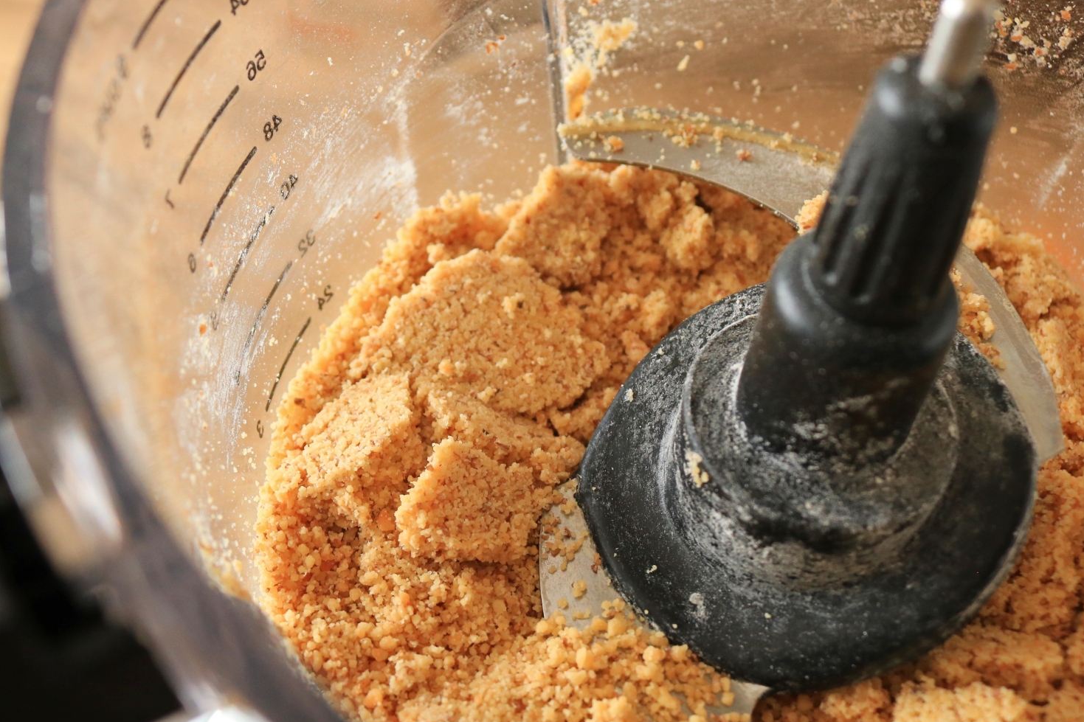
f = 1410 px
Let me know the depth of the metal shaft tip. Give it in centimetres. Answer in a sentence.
The metal shaft tip sits 15.5 centimeters from the camera.

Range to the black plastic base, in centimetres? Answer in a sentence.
The distance between the camera and the black plastic base comes out to 22.4 centimeters.

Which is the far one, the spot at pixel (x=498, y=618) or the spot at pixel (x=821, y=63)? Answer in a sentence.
Of the spot at pixel (x=498, y=618) and the spot at pixel (x=821, y=63), the one farther from the camera is the spot at pixel (x=821, y=63).

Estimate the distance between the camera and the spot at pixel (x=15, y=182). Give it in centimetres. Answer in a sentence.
From the lens, the spot at pixel (x=15, y=182) is about 19.2 centimeters away.

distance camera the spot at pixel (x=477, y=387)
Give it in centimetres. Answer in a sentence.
The z-distance from the camera to the spot at pixel (x=477, y=387) is 26.0 centimeters.

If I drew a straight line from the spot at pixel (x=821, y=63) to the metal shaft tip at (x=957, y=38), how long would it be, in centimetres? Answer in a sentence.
The metal shaft tip at (x=957, y=38) lies at a distance from the spot at pixel (x=821, y=63) of about 13.7 centimeters.

